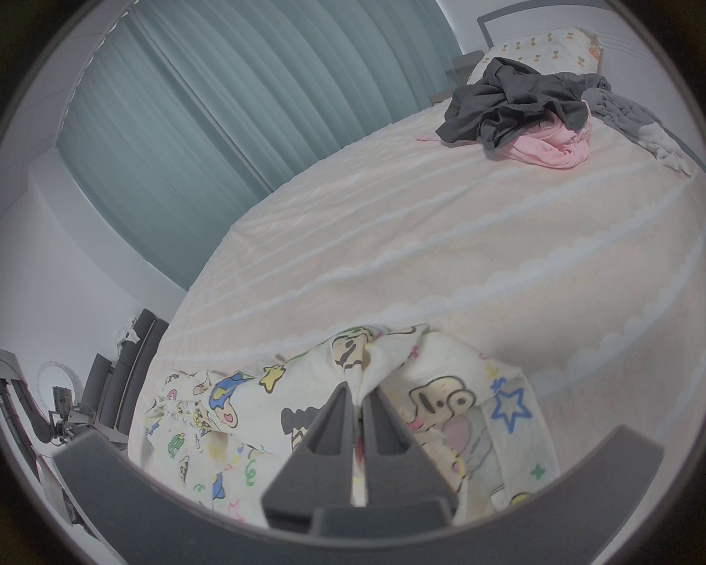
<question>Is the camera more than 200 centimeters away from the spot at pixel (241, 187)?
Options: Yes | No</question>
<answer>No</answer>
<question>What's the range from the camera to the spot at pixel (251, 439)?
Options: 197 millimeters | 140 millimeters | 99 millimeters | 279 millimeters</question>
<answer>99 millimeters</answer>
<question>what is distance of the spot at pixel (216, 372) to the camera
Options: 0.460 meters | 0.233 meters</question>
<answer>0.233 meters</answer>
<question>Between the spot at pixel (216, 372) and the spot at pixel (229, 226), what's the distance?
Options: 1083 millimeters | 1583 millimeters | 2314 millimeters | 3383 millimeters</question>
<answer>1583 millimeters</answer>
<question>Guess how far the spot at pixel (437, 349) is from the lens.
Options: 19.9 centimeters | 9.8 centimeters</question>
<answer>9.8 centimeters</answer>
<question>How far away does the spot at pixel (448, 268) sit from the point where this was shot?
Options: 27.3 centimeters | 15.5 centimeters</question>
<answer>15.5 centimeters</answer>
